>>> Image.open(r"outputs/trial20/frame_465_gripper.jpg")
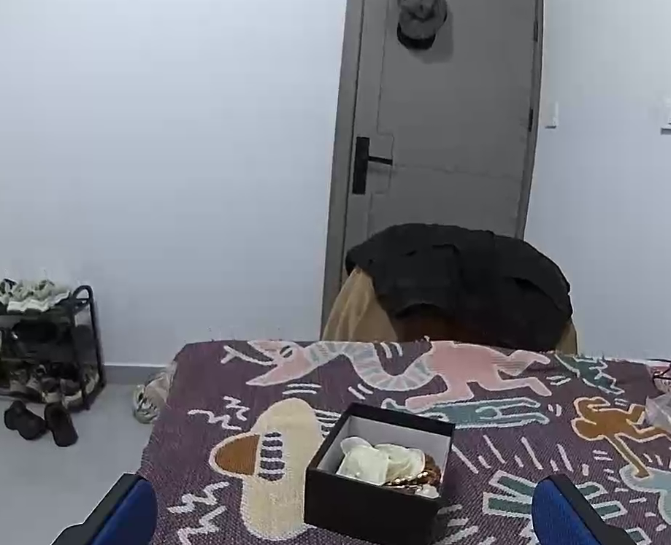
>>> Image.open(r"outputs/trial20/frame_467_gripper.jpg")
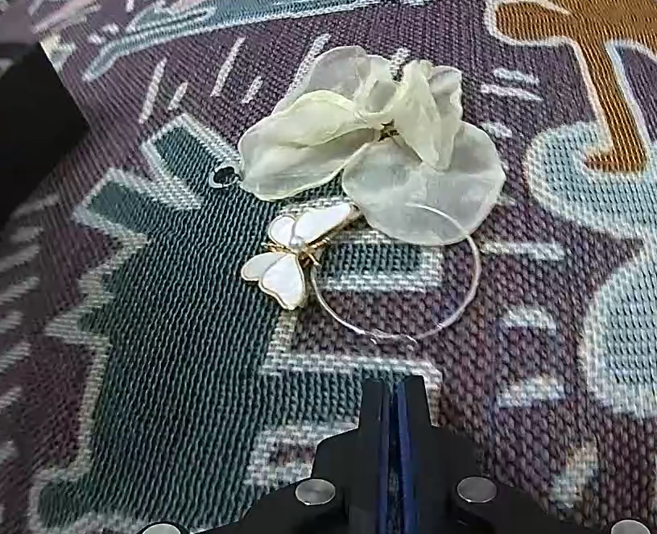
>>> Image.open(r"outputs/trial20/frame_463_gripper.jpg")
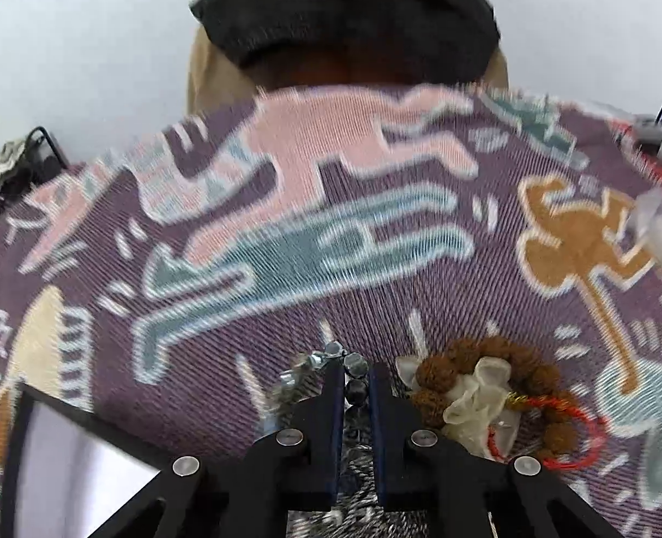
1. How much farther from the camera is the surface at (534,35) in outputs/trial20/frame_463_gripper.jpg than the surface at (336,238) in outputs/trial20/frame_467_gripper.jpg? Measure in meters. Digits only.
0.55
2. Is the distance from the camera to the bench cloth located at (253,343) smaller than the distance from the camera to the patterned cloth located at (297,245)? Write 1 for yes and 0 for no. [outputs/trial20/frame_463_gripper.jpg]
1
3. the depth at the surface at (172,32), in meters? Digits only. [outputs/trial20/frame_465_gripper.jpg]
1.57
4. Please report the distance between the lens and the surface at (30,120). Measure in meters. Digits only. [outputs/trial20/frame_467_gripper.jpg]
0.20
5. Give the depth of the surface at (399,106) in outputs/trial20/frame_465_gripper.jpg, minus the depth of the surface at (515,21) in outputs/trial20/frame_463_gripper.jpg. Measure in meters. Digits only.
0.99
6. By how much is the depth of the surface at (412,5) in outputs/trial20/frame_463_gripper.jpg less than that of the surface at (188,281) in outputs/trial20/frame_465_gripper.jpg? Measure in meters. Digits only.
1.47
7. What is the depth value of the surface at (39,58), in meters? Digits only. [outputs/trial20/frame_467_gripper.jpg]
0.19
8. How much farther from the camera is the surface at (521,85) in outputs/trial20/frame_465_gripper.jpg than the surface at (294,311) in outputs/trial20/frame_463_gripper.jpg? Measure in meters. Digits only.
1.59
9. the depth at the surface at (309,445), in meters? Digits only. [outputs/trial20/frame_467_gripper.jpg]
0.13
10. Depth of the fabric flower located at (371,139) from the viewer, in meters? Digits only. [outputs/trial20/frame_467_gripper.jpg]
0.17
